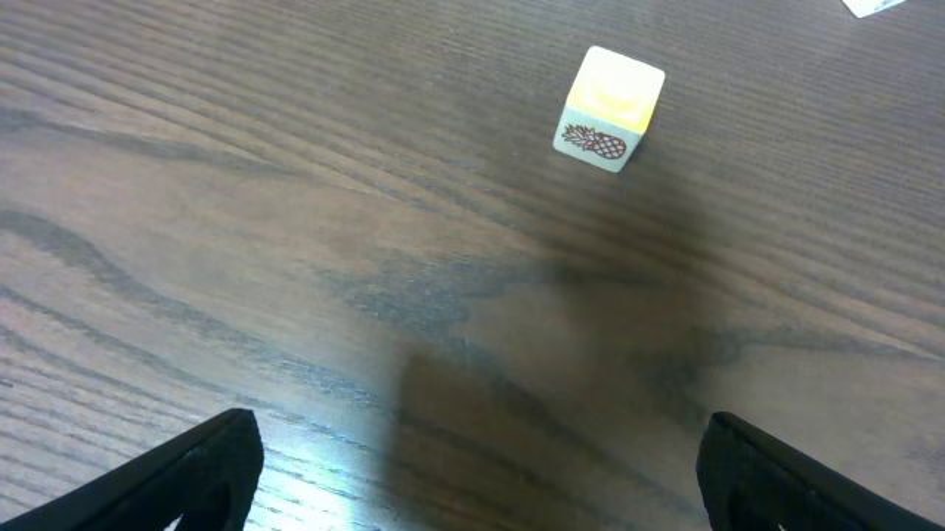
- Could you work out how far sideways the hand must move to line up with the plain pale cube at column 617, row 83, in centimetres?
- right by 5.1 centimetres
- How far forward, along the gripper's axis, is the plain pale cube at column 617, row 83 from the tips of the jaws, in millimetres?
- 111 millimetres
